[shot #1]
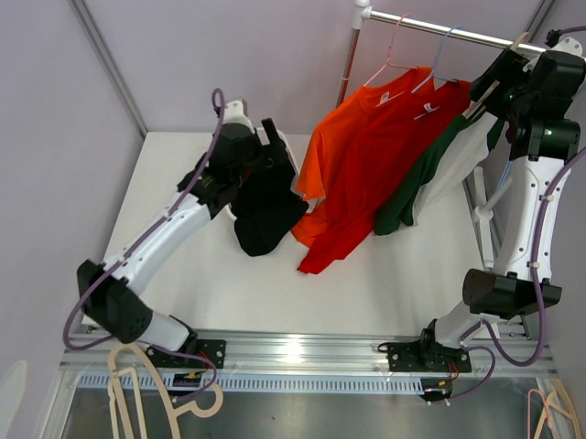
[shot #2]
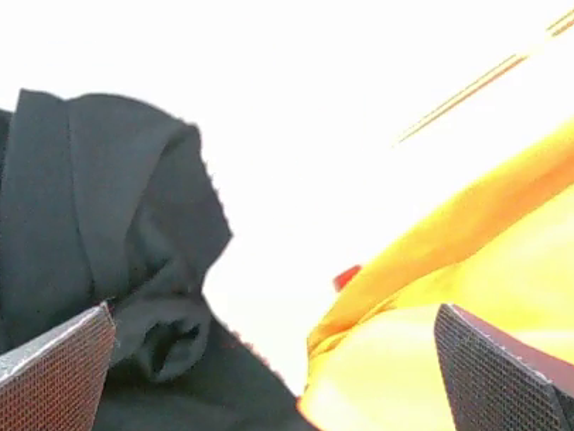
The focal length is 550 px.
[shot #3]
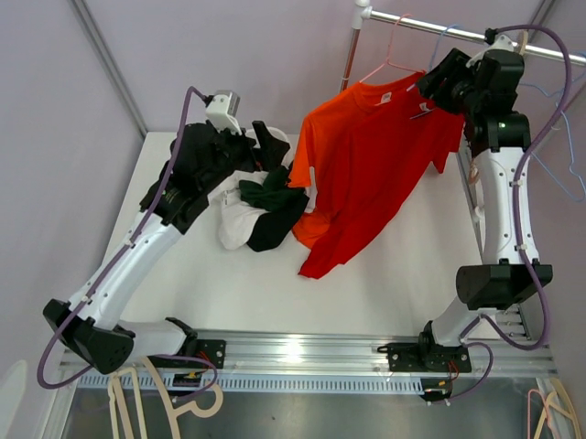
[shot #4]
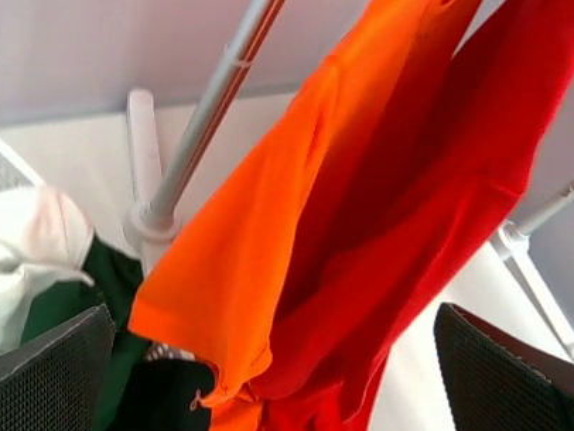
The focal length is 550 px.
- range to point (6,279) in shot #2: 330 mm
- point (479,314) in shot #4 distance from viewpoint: 708 mm
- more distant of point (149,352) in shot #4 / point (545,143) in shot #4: Point (545,143) in shot #4
